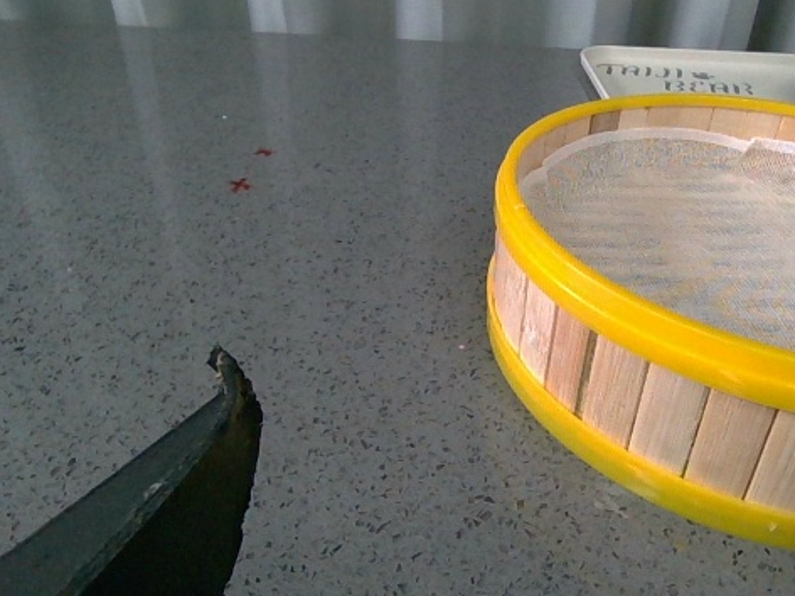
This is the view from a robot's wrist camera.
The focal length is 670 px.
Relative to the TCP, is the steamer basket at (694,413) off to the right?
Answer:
yep
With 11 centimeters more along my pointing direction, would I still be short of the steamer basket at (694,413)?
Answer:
nope
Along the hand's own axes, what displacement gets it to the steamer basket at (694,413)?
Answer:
right: 5.3 centimeters / down: 6.5 centimeters / forward: 6.5 centimeters
